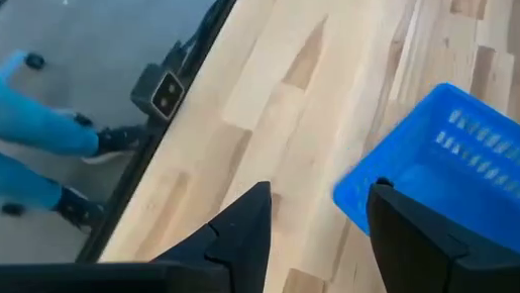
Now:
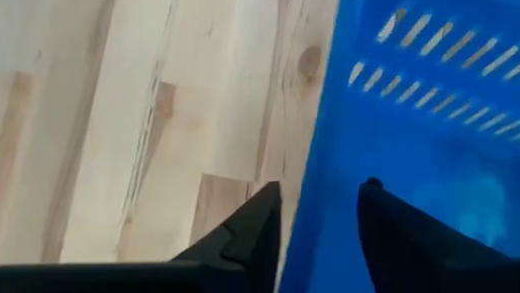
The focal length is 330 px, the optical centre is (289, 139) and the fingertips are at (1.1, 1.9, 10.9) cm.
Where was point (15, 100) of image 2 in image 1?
[175, 190]
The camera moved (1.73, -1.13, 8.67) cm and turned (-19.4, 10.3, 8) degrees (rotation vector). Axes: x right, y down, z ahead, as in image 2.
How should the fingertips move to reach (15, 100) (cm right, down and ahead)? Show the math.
Same point in image 1: (175, 190)
Lens distortion: small
Corrected for the turn = (175, 190) rotated by (19.4, -10.3, -8) degrees = (105, 98)
Parallax in x = 105 − 15 = 90 px
Pixels from centre = 105 − 289 = -184 px
Depth = (focal length × move right − pixels from centre × move ahead) / parallax = (330 × 1.73 − (-184) × 8.67) / 90 = (570.9 − (-1595.28)) / 90 = 2166.18 / 90 = 24.1 cm
Right of the camera ≈ -20.4 cm
Down from the camera ≈ -2.9 cm
Offset = (right, down, depth) − fingertips = (-20.4, -2.9, 24.1) − (1.1, 1.9, 10.9) = (-21.5, -4.8, 13.2) cm
Between the fingers? no
